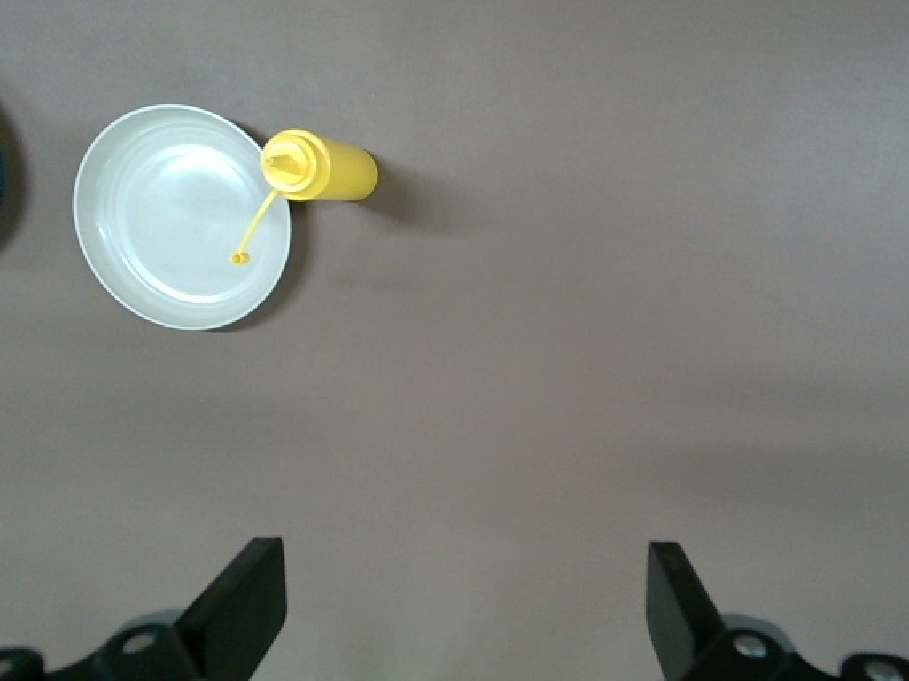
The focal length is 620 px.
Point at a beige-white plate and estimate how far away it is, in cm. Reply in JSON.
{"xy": [173, 213], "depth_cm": 57.5}
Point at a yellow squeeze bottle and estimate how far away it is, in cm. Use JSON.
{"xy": [321, 165], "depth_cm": 43.2}
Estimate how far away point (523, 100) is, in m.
0.538
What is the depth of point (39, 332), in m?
0.614
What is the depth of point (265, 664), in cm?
67.7
